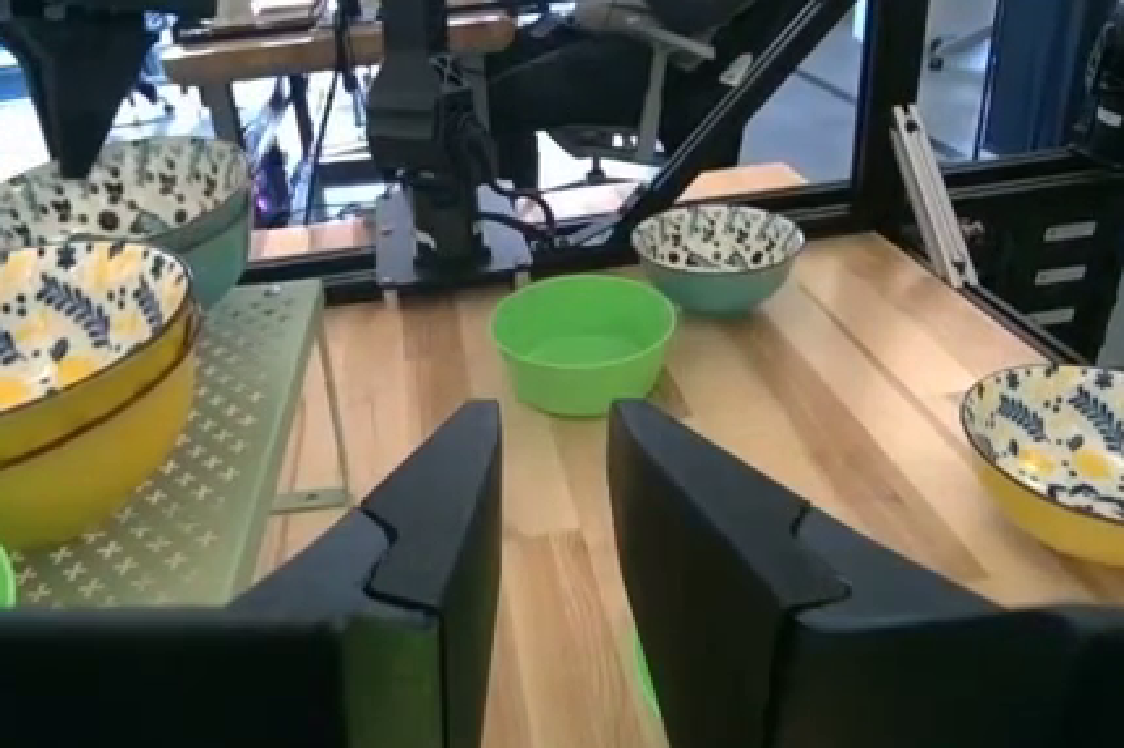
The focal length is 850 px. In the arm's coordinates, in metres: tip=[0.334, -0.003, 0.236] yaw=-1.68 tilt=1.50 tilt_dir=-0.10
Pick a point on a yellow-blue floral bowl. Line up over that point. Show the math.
Yellow-blue floral bowl: at (1122, 469)
Going straight down, the gripper lands: below the image
Gap right in the image: about 0.272 m
Gap up in the image: about 0.250 m
Image right, in the arm's axes = (cos(yaw), sin(yaw)) = (cos(-1.68), sin(-1.68)) = (-0.109, -0.994)
Image up, in the arm's axes = (-sin(yaw), cos(yaw)) = (0.994, -0.109)
Move = gap right * image right + gap up * image up = 0.272 * (-0.109, -0.994) + 0.250 * (0.994, -0.109) = (0.219, -0.298) m
Target = tip + move = (0.334, -0.003) + (0.219, -0.298) = (0.553, -0.301) m
Length of the move = sqrt(0.219^2 + (-0.298)^2) = 0.370 m
Lined up before the move (within 0.02 m)? 0.370 >= 0.02, so no
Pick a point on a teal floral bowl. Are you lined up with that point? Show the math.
Teal floral bowl: at (158, 194)
Going straight down, the gripper lands: below the image
Gap right in the image: about -0.175 m
Gap up in the image: about 0.303 m
Image right, in the arm's axes = (cos(yaw), sin(yaw)) = (cos(-1.68), sin(-1.68)) = (-0.109, -0.994)
Image up, in the arm's axes = (-sin(yaw), cos(yaw)) = (0.994, -0.109)
Move = gap right * image right + gap up * image up = -0.175 * (-0.109, -0.994) + 0.303 * (0.994, -0.109) = (0.320, 0.141) m
Target = tip + move = (0.334, -0.003) + (0.320, 0.141) = (0.654, 0.138) m
Length of the move = sqrt(0.320^2 + 0.141^2) = 0.350 m
Lined up (within 0.02 m)? 0.350 >= 0.02, so no
